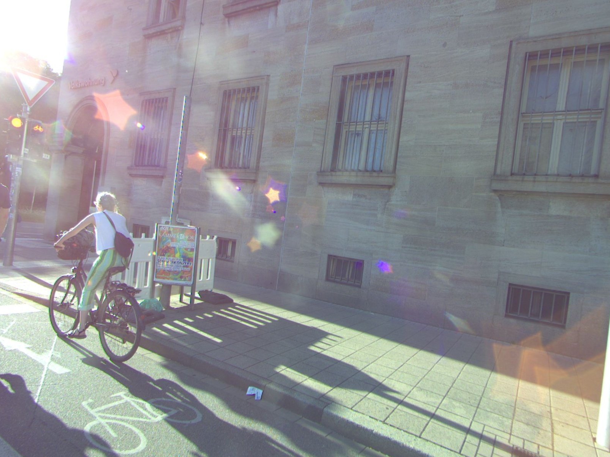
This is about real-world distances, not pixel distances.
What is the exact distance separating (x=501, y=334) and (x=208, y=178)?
7302 millimetres

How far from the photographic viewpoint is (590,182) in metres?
5.43

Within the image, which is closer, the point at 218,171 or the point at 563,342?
the point at 563,342

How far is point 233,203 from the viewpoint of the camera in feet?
30.4

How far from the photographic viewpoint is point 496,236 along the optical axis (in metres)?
6.13

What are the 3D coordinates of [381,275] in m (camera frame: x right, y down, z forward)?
(1.45, 0.87, 7.13)

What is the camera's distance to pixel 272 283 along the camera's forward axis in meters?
8.38

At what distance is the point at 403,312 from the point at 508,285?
5.86 feet

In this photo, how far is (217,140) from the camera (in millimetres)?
9555

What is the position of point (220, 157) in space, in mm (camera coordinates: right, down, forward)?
(-2128, -1701, 9510)

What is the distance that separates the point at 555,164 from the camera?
19.7ft

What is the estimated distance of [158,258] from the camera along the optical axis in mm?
5788

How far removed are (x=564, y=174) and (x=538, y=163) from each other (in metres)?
0.47

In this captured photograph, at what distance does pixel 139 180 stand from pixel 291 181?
546 centimetres

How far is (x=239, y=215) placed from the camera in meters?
9.12

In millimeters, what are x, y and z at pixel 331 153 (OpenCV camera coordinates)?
(543, -1512, 7880)

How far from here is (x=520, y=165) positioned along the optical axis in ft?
20.7

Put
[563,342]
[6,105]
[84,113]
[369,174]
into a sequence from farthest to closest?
[6,105]
[84,113]
[369,174]
[563,342]

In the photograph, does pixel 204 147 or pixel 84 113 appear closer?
pixel 204 147

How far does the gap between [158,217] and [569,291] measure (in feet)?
31.8

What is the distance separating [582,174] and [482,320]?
2.68 metres

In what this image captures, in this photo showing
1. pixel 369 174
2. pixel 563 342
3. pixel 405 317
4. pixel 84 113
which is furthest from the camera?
pixel 84 113
